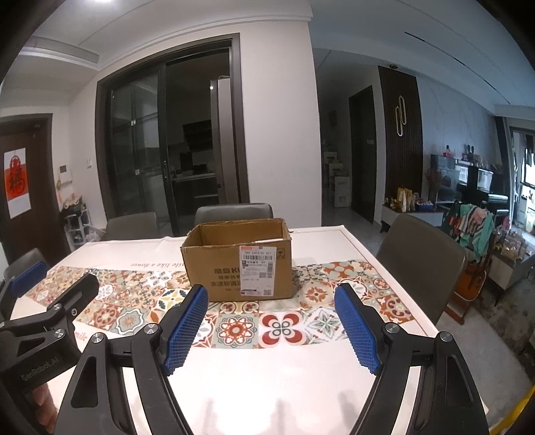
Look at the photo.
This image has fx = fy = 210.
<question>How wide should I open the fingers to get around the brown cardboard box at (210, 250)? I need it in millimetres. Just the number.</question>
<answer>226</answer>
